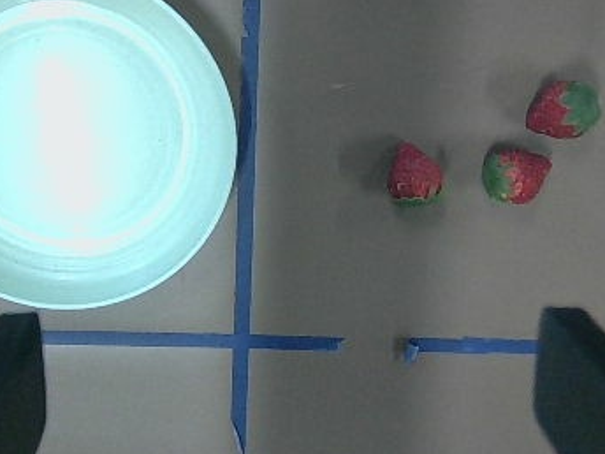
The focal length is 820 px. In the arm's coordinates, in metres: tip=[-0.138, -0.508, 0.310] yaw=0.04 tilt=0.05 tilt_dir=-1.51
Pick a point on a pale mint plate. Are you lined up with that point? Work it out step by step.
Pale mint plate: pixel (57, 138)
Going straight down, the gripper lands at: (260, 61)
Error right in the image ≈ -0.116 m
Error up in the image ≈ -0.040 m
Image right, in the arm's axes = (cos(yaw), sin(yaw)) = (cos(0.04), sin(0.04)) = (0.999, 0.040)
Image up, in the arm's axes = (-sin(yaw), cos(yaw)) = (-0.040, 0.999)
Move = error right × image right + error up × image up = -0.116 × (0.999, 0.040) + (-0.040) × (-0.040, 0.999) = (-0.114, -0.045) m
Goal = tip + move = (-0.138, -0.508) + (-0.114, -0.045) = (-0.252, -0.553) m
Length of the move = √((-0.114)² + (-0.045)²) = 0.123 m
Lined up (within 0.02 m)? 0.123 ≥ 0.02, so no
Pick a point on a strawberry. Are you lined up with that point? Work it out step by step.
Strawberry: pixel (563, 111)
Going straight down, the gripper lands at: (260, 61)
Error right in the image ≈ 0.159 m
Error up in the image ≈ -0.025 m
Image right, in the arm's axes = (cos(yaw), sin(yaw)) = (cos(0.04), sin(0.04)) = (0.999, 0.040)
Image up, in the arm's axes = (-sin(yaw), cos(yaw)) = (-0.040, 0.999)
Move = error right × image right + error up × image up = 0.159 × (0.999, 0.040) + (-0.025) × (-0.040, 0.999) = (0.160, -0.019) m
Goal = tip + move = (-0.138, -0.508) + (0.160, -0.019) = (0.022, -0.527) m
Length of the move = √(0.160² + (-0.019)²) = 0.161 m
Lined up (within 0.02 m)? 0.161 ≥ 0.02, so no
